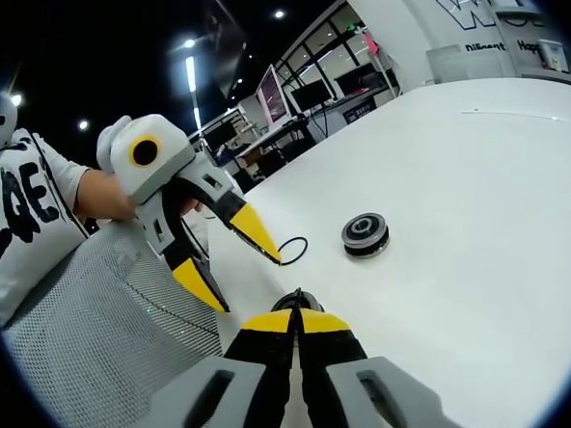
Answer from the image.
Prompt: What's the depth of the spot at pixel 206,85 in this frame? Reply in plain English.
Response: About 128.9 inches.

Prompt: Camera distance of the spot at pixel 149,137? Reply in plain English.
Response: Close to 5.2 inches.

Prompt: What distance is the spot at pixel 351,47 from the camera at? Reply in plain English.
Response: Roughly 98.8 inches.

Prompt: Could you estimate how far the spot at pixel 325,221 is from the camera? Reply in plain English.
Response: Close to 9.8 inches.

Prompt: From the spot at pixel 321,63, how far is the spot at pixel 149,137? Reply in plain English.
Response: Around 172.4 inches.

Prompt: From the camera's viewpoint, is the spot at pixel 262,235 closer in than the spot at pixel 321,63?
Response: yes

